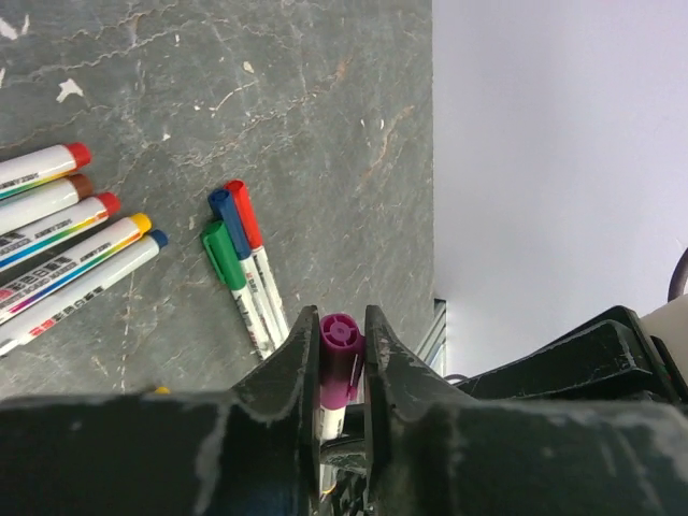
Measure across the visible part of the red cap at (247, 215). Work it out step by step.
Actual size ≈ 4.3 cm
Edge pixels: (232, 181), (261, 246)
Size in the image = √((261 - 232)² + (246 - 181)²) = 71 px
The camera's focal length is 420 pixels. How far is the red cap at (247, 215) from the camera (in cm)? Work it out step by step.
Depth = focal length × actual size / size in the image = 420 × 4.3 / 71 = 25.4 cm
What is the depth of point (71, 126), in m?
0.16
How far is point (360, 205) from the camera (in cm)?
40.4
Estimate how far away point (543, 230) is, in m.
0.62
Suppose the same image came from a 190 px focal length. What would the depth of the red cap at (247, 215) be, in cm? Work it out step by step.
Depth = focal length × actual size / size in the image = 190 × 4.3 / 71 = 11.5 cm
